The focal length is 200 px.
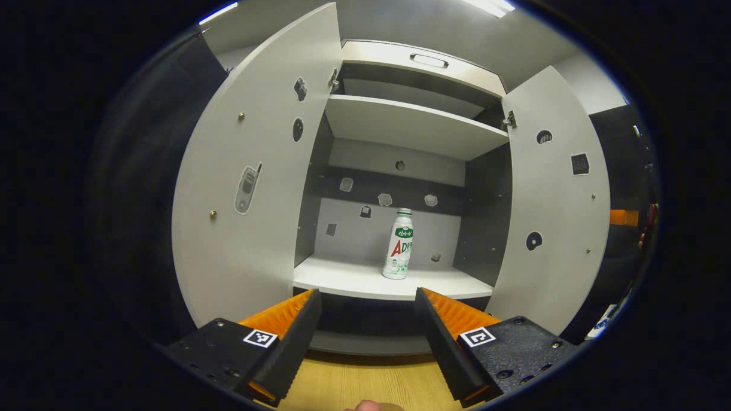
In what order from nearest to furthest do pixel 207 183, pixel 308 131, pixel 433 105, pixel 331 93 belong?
pixel 207 183, pixel 308 131, pixel 331 93, pixel 433 105

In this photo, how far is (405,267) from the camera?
45.2 centimetres

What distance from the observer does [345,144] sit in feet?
2.015

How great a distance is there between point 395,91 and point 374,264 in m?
0.606

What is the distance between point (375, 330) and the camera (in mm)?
434

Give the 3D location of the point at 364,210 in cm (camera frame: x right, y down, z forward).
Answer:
(-0.3, 2.0, 61.7)

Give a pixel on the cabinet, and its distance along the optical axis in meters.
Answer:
[408, 126], 0.448 meters

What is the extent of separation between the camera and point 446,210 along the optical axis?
0.622 meters

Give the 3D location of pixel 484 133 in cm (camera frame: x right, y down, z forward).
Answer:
(29.5, -20.5, 37.6)

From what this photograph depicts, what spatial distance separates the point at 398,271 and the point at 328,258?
0.219m

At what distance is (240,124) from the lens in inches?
4.91

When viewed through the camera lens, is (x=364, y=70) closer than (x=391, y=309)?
Yes

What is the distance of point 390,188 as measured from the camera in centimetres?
61.9

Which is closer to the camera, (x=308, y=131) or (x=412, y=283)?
(x=308, y=131)

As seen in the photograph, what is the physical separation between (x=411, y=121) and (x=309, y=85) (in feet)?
0.895

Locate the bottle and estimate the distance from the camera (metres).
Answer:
(398, 244), 0.444 metres

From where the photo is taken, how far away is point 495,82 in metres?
0.352

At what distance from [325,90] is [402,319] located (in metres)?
0.718

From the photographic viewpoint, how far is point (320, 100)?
304 millimetres
